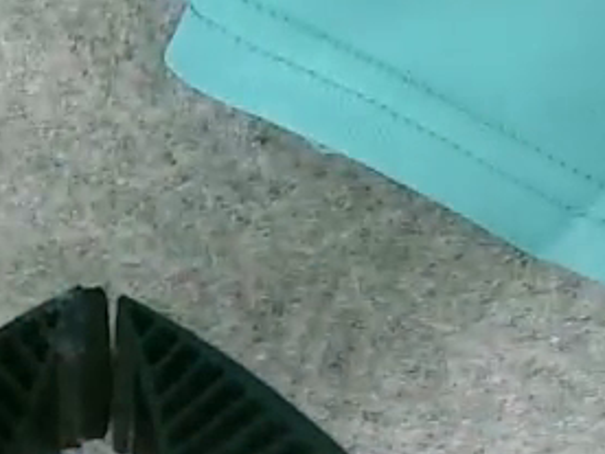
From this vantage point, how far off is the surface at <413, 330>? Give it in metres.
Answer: Approx. 0.233 metres.
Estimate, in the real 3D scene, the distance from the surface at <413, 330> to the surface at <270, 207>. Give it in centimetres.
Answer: Approx. 4.7 centimetres.
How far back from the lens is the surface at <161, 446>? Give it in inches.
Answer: Approx. 4.2 inches.
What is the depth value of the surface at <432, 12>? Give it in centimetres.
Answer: Approx. 16.4 centimetres.
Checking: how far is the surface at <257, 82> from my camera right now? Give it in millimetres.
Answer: Approx. 161 millimetres.
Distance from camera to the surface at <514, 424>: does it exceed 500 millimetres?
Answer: No.
